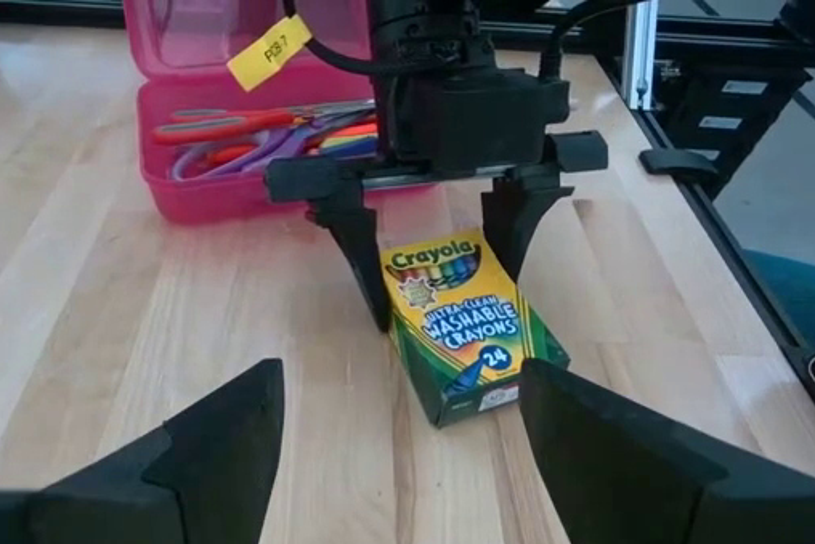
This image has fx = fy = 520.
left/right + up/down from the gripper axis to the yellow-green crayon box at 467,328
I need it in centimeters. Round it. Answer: Right by 5 centimeters, down by 5 centimeters.
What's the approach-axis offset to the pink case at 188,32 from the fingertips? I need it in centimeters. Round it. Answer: 38 centimeters.
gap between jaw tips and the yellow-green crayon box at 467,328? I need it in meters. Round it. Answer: 0.17 meters.
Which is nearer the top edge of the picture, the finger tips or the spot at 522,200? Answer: The spot at 522,200.
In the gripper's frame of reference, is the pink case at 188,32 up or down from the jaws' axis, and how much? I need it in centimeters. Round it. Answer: Up by 11 centimeters.
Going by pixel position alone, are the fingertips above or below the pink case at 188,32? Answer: Below.
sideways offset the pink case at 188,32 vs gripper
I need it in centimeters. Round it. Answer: Left by 15 centimeters.
